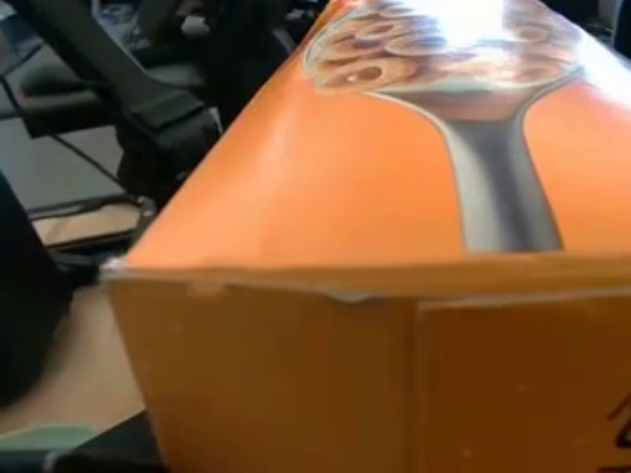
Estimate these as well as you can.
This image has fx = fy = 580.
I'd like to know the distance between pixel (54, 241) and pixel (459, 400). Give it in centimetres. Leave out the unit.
71.8
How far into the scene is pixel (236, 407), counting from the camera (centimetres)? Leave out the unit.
5.0
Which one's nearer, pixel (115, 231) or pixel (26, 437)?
pixel (26, 437)
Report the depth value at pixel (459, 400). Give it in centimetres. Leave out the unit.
4.5
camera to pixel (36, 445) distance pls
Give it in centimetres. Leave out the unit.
41.0
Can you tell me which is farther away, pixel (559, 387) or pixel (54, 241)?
pixel (54, 241)
